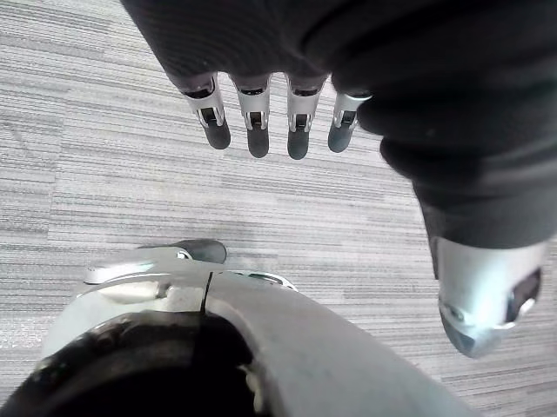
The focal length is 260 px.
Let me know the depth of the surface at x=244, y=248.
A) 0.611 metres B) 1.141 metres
A

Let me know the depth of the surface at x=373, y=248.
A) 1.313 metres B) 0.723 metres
B

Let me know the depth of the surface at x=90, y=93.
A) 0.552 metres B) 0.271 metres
A

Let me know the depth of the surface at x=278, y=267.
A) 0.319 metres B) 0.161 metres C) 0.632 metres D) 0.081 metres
C

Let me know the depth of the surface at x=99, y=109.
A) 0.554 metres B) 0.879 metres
A

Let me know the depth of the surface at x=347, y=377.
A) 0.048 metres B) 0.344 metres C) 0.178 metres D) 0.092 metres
D

